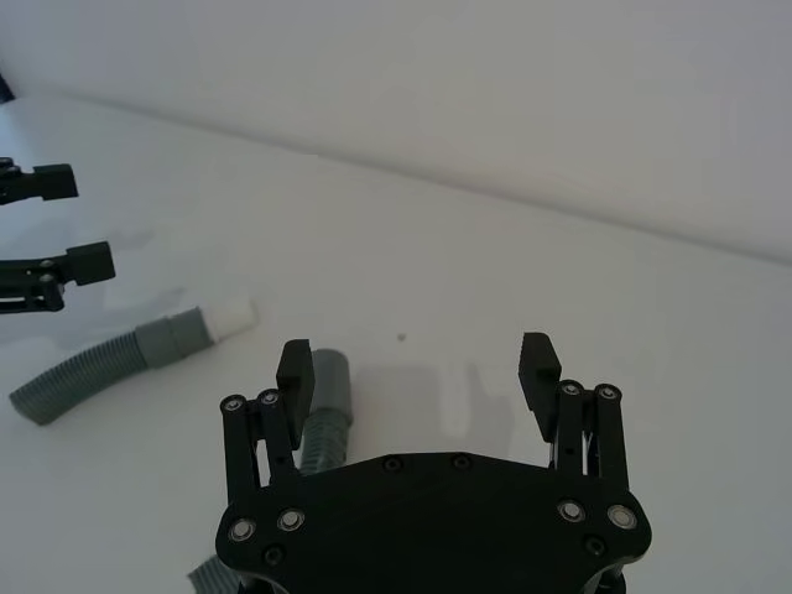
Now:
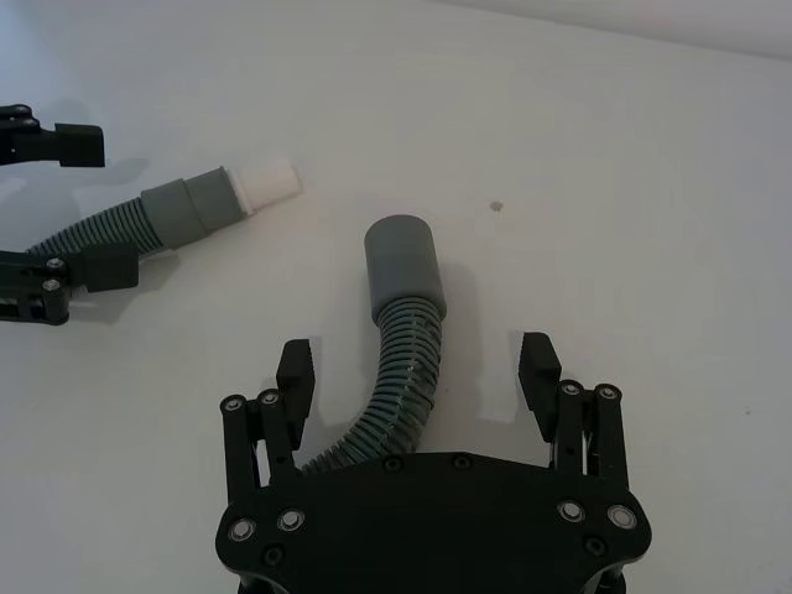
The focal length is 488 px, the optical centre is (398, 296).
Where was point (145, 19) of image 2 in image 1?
[144, 174]
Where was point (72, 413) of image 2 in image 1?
[65, 499]
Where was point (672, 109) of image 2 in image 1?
[536, 263]
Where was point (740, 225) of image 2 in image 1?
[573, 354]
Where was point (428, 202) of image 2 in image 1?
[351, 333]
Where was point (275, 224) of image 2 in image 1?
[235, 349]
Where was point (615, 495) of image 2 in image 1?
on the gripper
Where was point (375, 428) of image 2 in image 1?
hidden
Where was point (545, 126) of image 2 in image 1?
[443, 275]
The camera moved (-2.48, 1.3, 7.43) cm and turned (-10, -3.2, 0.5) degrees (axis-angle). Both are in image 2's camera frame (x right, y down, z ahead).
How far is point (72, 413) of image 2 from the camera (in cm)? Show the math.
Match in image 1: (65, 499)
Lens distortion: small
With the camera's turn undone = (65, 499) rotated by (10, 3.2, -0.5) degrees = (121, 402)
Shift in x = 121 - 72 = 49 px
Pixels from centre = 121 - 398 = -277 px
Depth = (focal length * move right - pixels from centre * move ahead) / shift = (488 * (-2.48) - (-277) * 7.43) / 49 = (-1210.24 - (-2058.11)) / 49 = 847.87 / 49 = 17.3 cm
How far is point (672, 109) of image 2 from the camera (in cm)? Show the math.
Match in image 1: (536, 263)
Lens distortion: small
With the camera's turn undone = (536, 263) rotated by (10, 3.2, -0.5) degrees = (570, 173)
Shift in x = 570 - 672 = -102 px
Pixels from centre = 570 - 398 = 172 px
Depth = (focal length * move right - pixels from centre * move ahead) / shift = (488 * (-2.48) - 172 * 7.43) / (-102) = (-1210.24 - 1277.96) / (-102) = -2488.2 / (-102) = 24.4 cm
